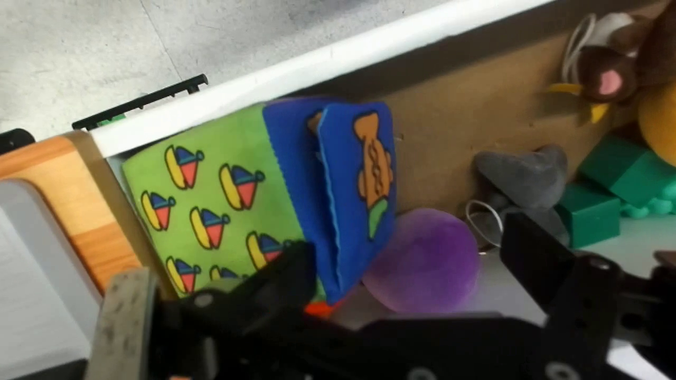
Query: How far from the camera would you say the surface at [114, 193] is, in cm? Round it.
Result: 17 cm
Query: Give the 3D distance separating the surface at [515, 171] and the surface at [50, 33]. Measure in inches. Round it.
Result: 32 in
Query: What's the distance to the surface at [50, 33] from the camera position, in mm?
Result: 692 mm
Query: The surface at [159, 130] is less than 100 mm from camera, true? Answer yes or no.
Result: no
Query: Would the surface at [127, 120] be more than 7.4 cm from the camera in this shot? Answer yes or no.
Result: yes
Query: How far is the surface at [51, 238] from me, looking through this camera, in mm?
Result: 158 mm
